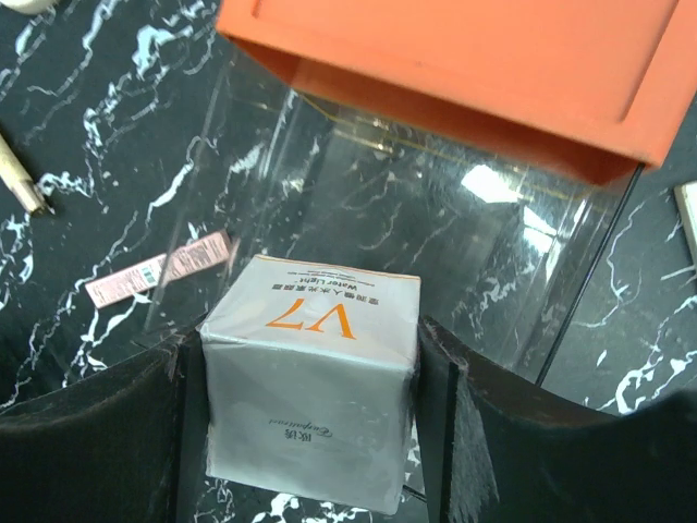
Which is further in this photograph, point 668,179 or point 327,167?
point 327,167

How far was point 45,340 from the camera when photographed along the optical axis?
405mm

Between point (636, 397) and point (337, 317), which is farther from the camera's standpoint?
point (636, 397)

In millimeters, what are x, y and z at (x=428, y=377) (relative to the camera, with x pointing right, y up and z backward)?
(18, -26, -107)

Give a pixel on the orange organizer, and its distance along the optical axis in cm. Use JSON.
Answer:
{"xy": [486, 65], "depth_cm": 15.6}

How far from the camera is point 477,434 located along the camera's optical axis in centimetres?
7.1

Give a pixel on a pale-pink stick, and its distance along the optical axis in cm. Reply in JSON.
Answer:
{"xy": [161, 269], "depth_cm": 35.0}

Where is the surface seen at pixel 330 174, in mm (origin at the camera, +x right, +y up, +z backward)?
(-13, 59, -325)

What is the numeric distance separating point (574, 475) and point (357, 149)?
11.32 inches

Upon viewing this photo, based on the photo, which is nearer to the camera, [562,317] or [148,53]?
[562,317]

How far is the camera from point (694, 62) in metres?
0.138

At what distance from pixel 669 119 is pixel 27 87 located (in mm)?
465

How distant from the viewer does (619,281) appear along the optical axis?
0.914ft

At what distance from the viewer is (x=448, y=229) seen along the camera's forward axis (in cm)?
30.5

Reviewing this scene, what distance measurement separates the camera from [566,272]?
286 mm

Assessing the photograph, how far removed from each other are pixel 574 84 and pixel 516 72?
0.018m

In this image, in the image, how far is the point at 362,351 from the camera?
11.2cm

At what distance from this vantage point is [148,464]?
0.268 feet

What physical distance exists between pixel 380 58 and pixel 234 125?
206 millimetres
